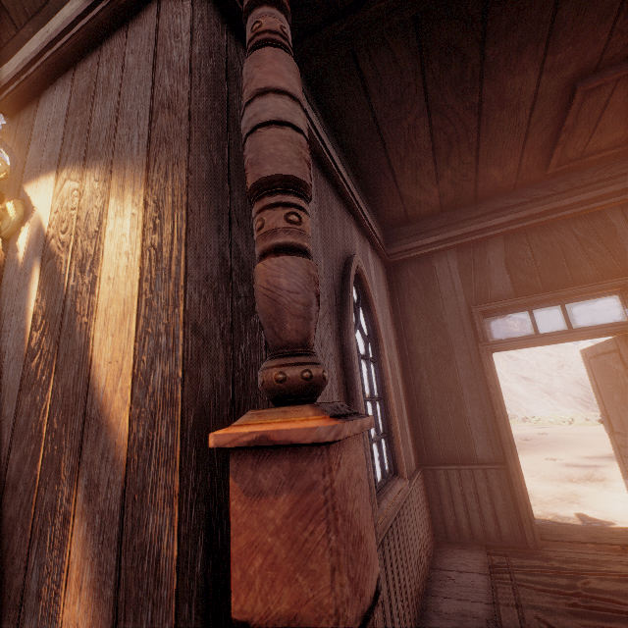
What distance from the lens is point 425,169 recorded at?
380 cm

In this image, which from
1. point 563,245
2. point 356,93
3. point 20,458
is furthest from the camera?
point 563,245

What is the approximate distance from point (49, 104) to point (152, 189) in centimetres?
139

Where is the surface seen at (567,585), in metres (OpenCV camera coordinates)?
(2.22, 2.37, 2.75)

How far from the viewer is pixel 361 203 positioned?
382 centimetres

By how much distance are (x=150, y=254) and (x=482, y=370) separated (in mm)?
4182

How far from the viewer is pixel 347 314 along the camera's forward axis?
2.41 meters

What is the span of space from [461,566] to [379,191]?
4.36 m

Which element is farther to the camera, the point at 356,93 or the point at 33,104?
the point at 356,93

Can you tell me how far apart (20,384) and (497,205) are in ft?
17.2

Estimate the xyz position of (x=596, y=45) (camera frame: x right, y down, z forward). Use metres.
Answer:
(2.33, -2.21, 2.59)

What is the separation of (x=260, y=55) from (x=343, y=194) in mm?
2082

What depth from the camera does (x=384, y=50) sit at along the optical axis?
2.47m

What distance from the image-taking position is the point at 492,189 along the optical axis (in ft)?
14.2

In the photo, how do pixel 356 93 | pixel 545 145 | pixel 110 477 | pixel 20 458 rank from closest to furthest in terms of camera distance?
pixel 110 477
pixel 20 458
pixel 356 93
pixel 545 145

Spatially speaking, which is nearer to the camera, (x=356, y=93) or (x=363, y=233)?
(x=356, y=93)

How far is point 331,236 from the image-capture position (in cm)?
265

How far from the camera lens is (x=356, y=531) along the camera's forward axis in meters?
0.78

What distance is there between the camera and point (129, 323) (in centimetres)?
110

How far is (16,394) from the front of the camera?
1309mm

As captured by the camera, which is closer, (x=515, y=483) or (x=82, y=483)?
(x=82, y=483)

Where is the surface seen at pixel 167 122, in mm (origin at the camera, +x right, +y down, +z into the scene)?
(-599, -783, 1281)

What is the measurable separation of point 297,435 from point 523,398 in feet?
112
